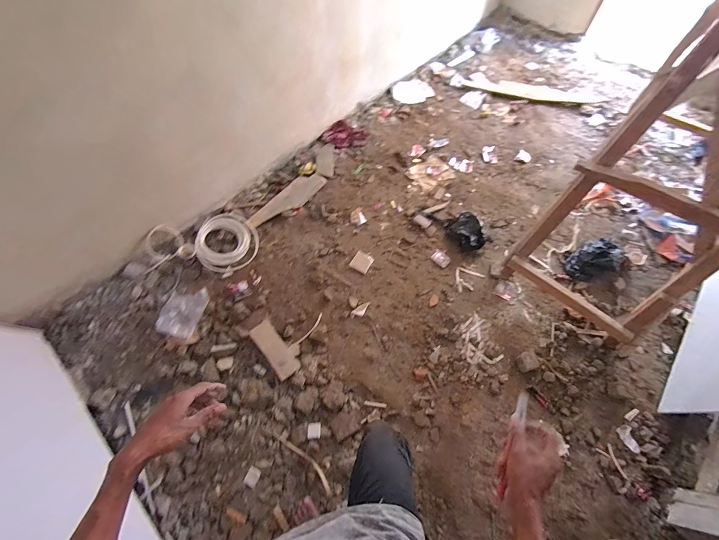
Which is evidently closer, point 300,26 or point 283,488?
point 283,488

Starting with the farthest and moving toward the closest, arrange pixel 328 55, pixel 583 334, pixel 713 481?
pixel 328 55
pixel 583 334
pixel 713 481

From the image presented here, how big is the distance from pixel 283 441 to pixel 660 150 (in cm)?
279.3

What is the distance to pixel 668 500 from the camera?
118.3cm

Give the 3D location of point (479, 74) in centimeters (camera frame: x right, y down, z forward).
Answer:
(89.7, -146.1, 244.1)

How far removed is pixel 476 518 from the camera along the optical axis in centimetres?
120.3

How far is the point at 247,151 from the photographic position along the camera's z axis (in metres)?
1.859

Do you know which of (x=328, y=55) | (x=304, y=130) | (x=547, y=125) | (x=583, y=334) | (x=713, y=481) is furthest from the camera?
(x=547, y=125)

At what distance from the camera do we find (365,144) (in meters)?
2.119

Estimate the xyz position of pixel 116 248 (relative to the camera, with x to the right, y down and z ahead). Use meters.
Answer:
(-1.154, -0.102, 1.550)

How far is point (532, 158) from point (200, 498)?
8.212 feet

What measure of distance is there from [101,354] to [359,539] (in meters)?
1.488

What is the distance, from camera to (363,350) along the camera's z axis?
5.105 feet

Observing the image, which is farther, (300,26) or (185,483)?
(300,26)

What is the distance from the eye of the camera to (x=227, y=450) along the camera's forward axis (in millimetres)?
1314

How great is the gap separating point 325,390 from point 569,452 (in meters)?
1.027

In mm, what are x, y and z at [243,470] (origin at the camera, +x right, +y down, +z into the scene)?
(-459, 790, 1286)

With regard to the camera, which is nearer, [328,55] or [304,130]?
[328,55]

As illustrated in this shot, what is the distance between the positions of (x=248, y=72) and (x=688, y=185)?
2.586 meters

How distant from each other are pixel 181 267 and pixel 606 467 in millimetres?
2056

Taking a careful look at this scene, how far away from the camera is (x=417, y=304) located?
165.3 centimetres

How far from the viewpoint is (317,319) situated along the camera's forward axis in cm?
161.0

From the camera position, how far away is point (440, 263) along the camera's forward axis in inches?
70.07
